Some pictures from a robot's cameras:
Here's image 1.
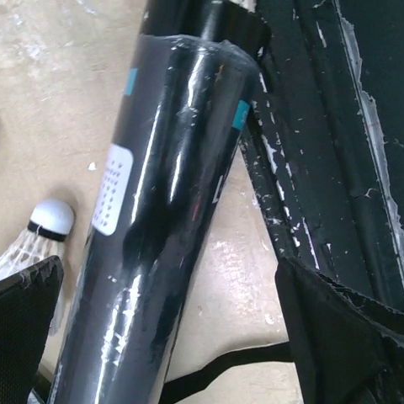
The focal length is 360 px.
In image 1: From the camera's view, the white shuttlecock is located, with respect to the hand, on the left.
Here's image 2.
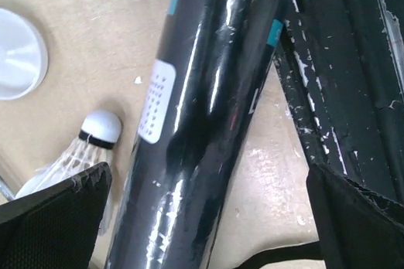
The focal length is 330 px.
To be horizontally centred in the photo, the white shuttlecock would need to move right.
